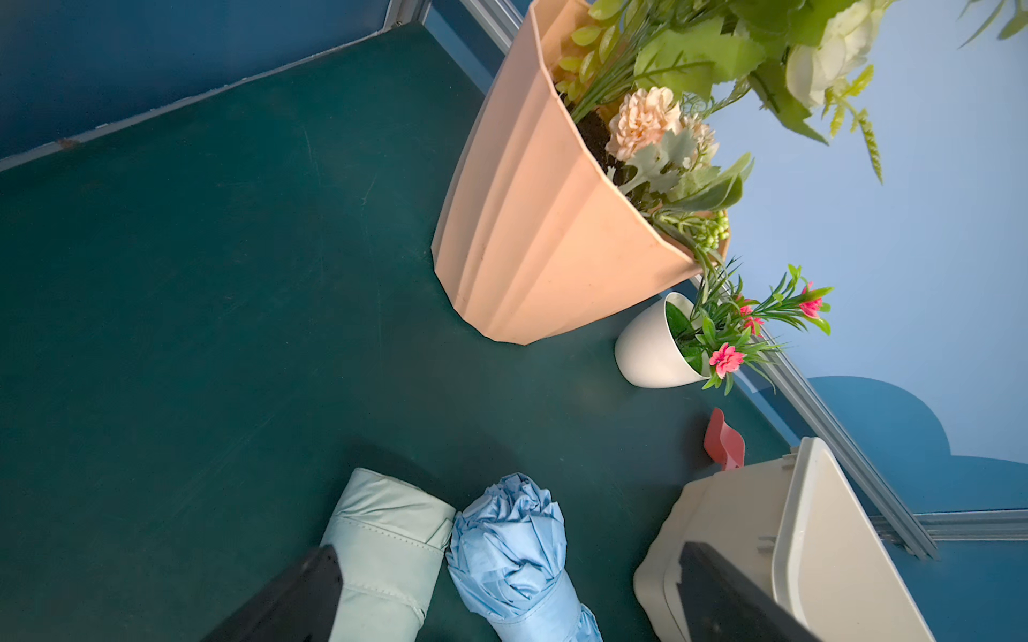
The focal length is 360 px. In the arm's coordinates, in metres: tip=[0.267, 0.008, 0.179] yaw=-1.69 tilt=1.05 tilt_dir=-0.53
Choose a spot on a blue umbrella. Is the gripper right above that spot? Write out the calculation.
Blue umbrella: pixel (508, 544)
Spot straight below the gripper: (363, 537)
Gap right in the picture ≈ 0.078 m
Gap up in the picture ≈ -0.004 m
Picture right, in the arm's axes = (cos(yaw), sin(yaw)) = (cos(-1.69), sin(-1.69)) = (-0.119, -0.993)
Picture up, in the arm's axes = (-sin(yaw), cos(yaw)) = (0.993, -0.119)
Move = gap right × picture right + gap up × picture up = 0.078 × (-0.119, -0.993) + (-0.004) × (0.993, -0.119) = (-0.013, -0.077) m
Target = tip + move = (0.267, 0.008) + (-0.013, -0.077) = (0.254, -0.069) m
Length of the move = √((-0.013)² + (-0.077)²) = 0.078 m
Lined up (within 0.02 m)? 0.078 ≥ 0.02, so no
